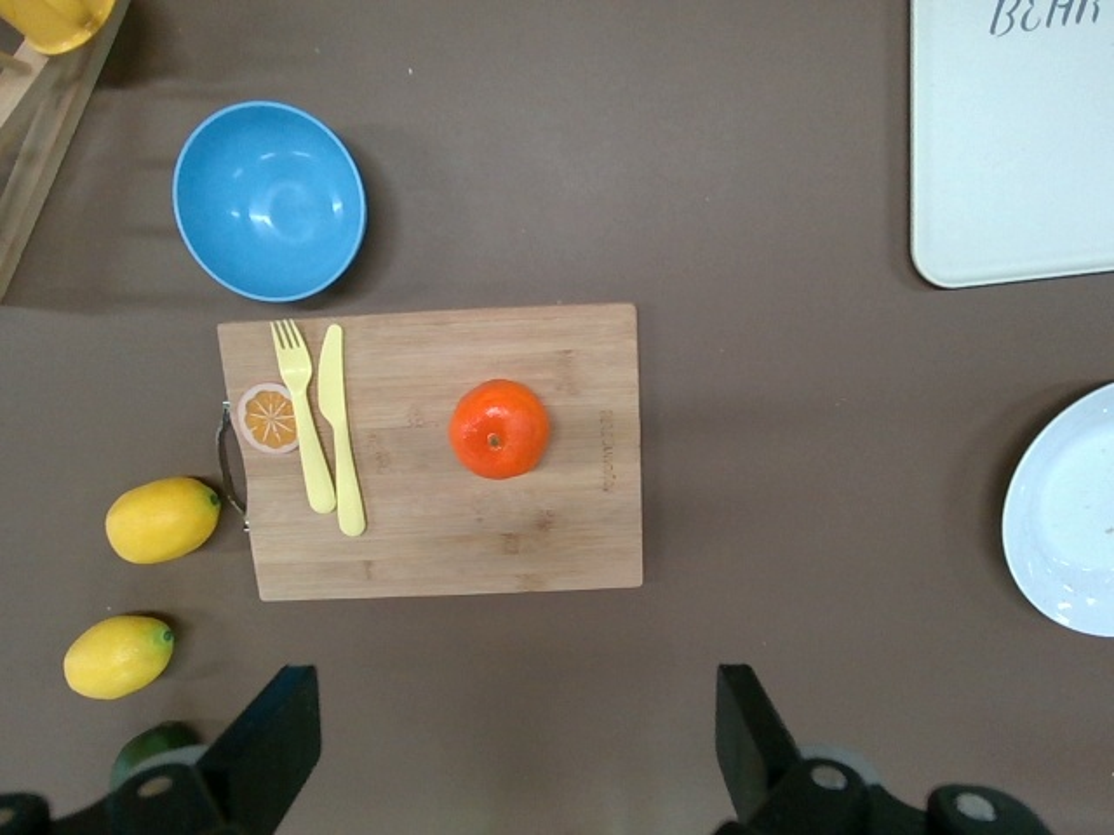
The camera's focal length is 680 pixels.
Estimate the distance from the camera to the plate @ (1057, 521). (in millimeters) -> 560 millimeters
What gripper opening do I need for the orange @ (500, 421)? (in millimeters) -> 73 millimeters
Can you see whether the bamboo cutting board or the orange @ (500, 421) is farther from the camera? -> the bamboo cutting board
